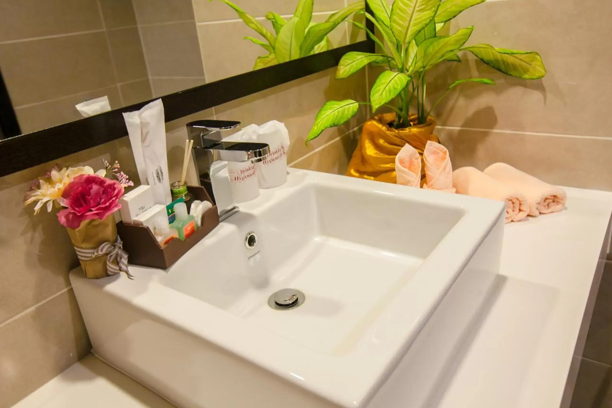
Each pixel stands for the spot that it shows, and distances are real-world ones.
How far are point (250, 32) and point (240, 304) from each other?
2.00ft

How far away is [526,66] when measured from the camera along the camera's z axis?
1.06 m

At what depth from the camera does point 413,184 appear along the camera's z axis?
1.08 meters

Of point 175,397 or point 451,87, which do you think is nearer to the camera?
point 175,397

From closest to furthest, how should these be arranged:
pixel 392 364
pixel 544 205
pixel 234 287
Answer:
pixel 392 364, pixel 234 287, pixel 544 205

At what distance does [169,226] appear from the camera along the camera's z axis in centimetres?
75

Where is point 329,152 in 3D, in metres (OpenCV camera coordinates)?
(0.06, -0.14, 1.25)

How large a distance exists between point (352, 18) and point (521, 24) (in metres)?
0.44

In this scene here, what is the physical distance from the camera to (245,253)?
86 cm

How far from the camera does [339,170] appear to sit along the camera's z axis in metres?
1.31

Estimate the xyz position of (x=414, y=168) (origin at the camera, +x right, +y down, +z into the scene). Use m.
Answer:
(0.25, -0.08, 1.10)

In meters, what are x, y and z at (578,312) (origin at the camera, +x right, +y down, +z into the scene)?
(0.43, 0.17, 0.75)

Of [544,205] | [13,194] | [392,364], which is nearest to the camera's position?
[392,364]

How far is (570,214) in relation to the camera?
1.05m

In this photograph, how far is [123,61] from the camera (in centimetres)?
80

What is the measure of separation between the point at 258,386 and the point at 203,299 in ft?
0.93

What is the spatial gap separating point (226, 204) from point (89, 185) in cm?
28

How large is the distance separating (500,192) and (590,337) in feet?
1.77

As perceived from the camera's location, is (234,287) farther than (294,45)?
No

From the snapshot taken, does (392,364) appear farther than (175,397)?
No

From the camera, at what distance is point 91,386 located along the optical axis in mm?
709

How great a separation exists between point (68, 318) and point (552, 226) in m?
0.94

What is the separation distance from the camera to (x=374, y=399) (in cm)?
47
